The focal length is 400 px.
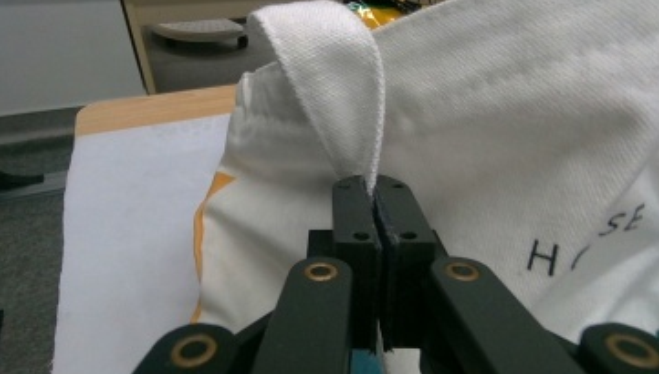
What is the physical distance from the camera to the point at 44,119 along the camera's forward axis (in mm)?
1326

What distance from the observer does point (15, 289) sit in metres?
0.928

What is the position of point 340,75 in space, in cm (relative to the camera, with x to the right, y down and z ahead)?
(0.3, -3.0, 10.8)

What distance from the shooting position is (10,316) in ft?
2.889

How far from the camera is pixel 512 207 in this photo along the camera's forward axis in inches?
4.80

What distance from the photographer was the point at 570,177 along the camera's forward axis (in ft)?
0.378

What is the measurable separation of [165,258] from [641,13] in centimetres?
29.4

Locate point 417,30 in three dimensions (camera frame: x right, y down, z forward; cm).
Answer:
(2.6, -4.7, 11.9)

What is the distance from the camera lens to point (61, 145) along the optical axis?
130.5 centimetres

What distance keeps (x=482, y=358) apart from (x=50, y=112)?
1.617 metres

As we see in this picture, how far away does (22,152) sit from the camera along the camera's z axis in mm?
1260

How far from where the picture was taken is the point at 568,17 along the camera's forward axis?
0.108 metres

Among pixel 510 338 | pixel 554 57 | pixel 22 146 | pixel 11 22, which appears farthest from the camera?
pixel 22 146

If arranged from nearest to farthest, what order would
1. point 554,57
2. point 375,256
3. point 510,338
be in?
point 510,338, point 375,256, point 554,57

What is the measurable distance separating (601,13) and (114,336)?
0.940 ft

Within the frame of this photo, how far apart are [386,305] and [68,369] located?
0.235 m

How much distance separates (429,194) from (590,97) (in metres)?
0.056

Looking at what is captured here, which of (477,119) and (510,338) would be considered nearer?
(510,338)

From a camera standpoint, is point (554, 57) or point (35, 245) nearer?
point (554, 57)

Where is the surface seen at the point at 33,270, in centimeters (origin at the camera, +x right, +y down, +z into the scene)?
(-73.2, 20.8, 96.5)

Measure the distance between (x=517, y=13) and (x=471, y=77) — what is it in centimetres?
2.0

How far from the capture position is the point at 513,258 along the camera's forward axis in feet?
0.399

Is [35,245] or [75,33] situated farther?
[75,33]
